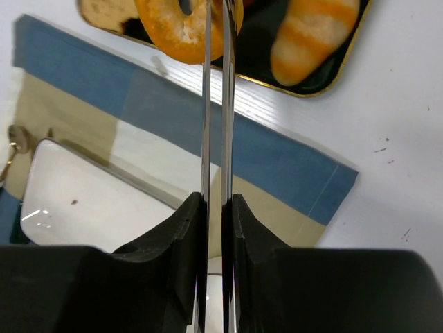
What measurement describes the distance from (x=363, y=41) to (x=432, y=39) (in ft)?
0.18

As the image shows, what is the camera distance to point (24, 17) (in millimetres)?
361

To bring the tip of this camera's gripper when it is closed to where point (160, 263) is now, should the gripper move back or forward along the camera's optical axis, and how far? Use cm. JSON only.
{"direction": "back", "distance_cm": 9.4}

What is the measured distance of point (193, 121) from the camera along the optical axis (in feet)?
1.00

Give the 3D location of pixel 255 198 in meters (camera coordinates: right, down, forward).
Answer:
(0.030, 0.037, 0.296)

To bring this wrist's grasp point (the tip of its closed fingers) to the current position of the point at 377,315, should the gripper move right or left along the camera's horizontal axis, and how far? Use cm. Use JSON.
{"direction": "right", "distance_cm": 2.2}

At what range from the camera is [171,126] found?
31.4cm

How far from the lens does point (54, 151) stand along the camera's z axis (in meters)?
0.36

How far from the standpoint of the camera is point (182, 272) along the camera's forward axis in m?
0.08

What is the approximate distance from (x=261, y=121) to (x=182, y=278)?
23.3 centimetres

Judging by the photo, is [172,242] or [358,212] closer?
[172,242]

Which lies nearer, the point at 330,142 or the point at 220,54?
the point at 220,54

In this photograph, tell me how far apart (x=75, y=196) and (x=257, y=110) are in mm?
275

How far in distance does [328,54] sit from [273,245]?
220mm

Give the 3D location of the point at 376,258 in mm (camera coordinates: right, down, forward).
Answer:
(18, 11, 33)

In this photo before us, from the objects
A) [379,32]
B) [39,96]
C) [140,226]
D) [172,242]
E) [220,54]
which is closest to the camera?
[172,242]

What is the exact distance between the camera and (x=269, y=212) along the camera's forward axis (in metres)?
0.29

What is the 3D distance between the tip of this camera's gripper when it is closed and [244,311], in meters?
0.09

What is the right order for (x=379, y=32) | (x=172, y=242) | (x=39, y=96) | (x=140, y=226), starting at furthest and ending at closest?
(x=39, y=96) → (x=140, y=226) → (x=379, y=32) → (x=172, y=242)

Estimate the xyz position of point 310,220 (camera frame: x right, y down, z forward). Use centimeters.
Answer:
(8.5, 5.7, 27.8)

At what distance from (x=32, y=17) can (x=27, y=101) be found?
114 millimetres

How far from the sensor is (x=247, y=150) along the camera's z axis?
0.29 m

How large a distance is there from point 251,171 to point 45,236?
1.038 feet

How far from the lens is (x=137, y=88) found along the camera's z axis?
12.51 inches

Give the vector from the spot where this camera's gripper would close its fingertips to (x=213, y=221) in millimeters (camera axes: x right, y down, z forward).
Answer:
(-10, 44, 157)

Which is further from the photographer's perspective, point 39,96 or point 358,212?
point 39,96

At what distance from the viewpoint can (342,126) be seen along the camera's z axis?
268 millimetres
